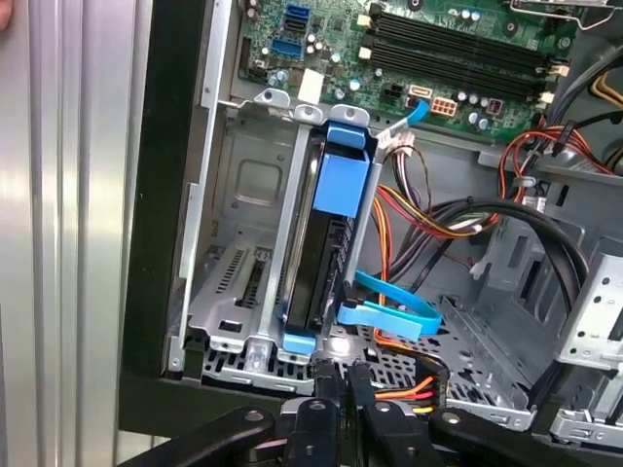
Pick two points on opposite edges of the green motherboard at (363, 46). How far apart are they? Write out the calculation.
Physical size ≈ 24.0 cm
Opposite edges: (246, 25), (555, 81)
Apparent size = sqrt((555 - 246)^2 + (81 - 25)^2) = 314 px
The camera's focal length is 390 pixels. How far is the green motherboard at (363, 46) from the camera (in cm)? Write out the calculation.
Depth = focal length * physical size / apparent size = 390 * 24.0 / 314 = 29.8 cm
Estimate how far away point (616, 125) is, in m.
0.322
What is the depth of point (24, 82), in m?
0.310
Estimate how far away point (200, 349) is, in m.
0.188
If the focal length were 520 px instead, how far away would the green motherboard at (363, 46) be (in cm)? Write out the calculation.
Depth = focal length * physical size / apparent size = 520 * 24.0 / 314 = 39.7 cm
